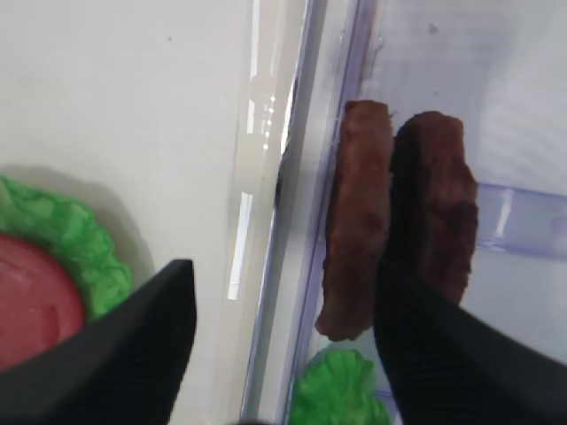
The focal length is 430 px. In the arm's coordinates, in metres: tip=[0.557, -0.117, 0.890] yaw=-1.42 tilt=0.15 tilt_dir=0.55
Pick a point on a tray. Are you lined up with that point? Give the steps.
Tray: at (258, 178)
Spot straight below the gripper: (295, 199)
Error right in the image ~ -0.019 m
Error up in the image ~ 0.011 m
Image right, in the arm's axes = (cos(yaw), sin(yaw)) = (cos(-1.42), sin(-1.42)) = (0.150, -0.989)
Image up, in the arm's axes = (-sin(yaw), cos(yaw)) = (0.989, 0.150)
Move = error right * image right + error up * image up = -0.019 * (0.150, -0.989) + 0.011 * (0.989, 0.150) = (0.008, 0.020) m
Target = tip + move = (0.557, -0.117) + (0.008, 0.020) = (0.565, -0.097) m
Distance to move = sqrt(0.008**2 + 0.020**2) = 0.022 m
Lined up (within 0.02 m)? 0.022 >= 0.02, so no
